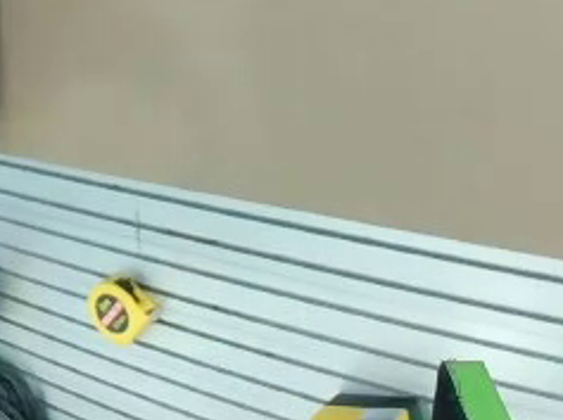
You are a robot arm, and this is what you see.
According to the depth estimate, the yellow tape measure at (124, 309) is 0.76 metres from the camera.
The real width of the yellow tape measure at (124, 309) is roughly 0.06 metres.
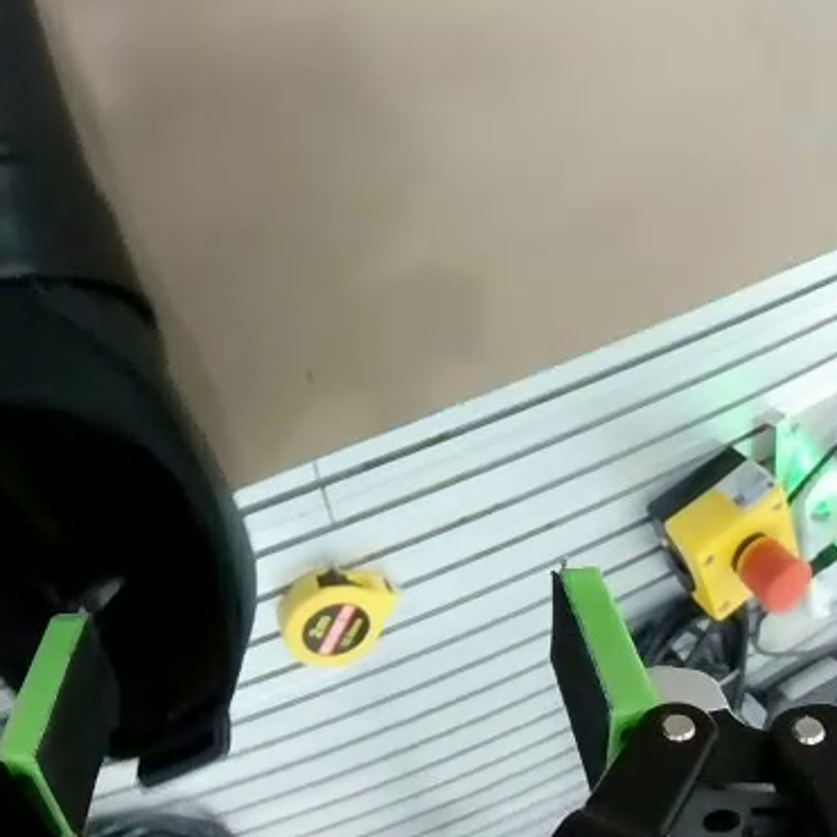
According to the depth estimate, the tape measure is 0.45 metres from the camera.
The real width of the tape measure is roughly 0.06 metres.
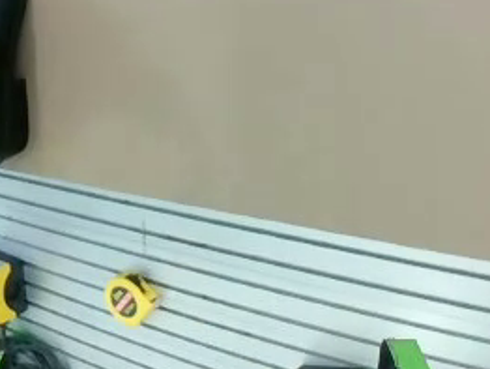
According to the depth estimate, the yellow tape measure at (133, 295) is 0.75 metres from the camera.
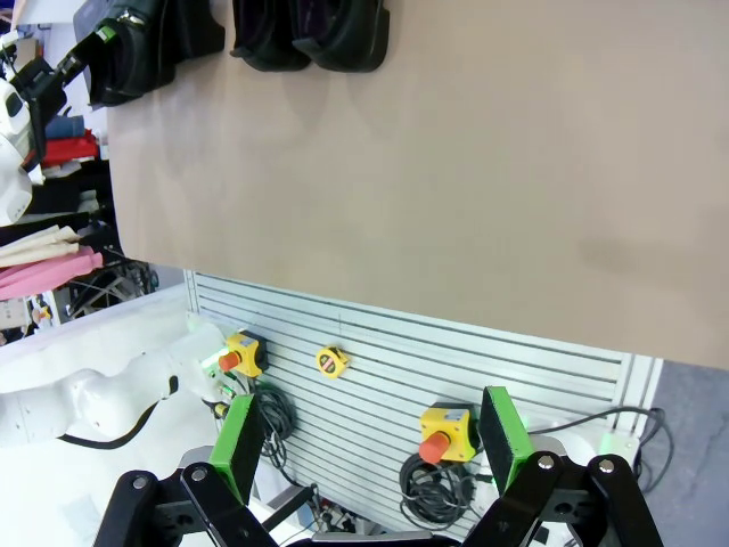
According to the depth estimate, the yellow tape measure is 0.76 metres from the camera.
